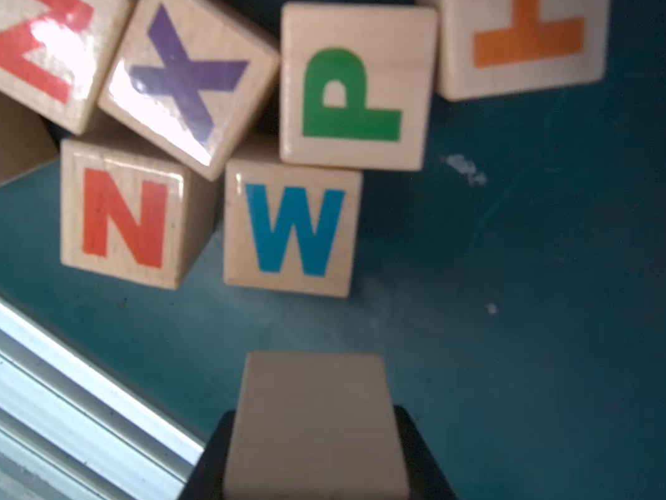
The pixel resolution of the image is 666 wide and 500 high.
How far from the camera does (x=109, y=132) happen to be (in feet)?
0.30

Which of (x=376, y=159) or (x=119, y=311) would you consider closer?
(x=376, y=159)

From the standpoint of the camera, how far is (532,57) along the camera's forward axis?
0.267ft

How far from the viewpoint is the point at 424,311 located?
13.6cm

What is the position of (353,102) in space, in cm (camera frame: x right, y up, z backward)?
(0.4, 2.8, -8.4)

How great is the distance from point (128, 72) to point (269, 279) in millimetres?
52

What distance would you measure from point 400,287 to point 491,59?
6.9cm

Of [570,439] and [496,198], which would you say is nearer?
[496,198]

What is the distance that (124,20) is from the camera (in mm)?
77

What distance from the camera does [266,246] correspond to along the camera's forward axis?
97 mm

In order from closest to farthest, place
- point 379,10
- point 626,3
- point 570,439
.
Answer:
point 379,10, point 626,3, point 570,439

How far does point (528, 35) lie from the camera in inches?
3.14

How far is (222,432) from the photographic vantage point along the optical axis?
8.9 cm

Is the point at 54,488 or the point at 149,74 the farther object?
the point at 54,488

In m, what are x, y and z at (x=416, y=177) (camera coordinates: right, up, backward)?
(0.023, 0.020, -0.120)

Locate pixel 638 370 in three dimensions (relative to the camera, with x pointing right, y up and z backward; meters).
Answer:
(0.096, -0.035, -0.145)

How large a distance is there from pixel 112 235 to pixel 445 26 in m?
0.08

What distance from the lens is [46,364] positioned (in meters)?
0.14

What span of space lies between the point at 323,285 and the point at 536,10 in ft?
0.22

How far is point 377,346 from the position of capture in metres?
0.14

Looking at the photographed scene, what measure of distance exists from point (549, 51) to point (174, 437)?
0.16 m

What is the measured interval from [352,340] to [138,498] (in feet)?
0.35

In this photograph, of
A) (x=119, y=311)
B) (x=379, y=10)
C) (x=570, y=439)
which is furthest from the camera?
(x=570, y=439)
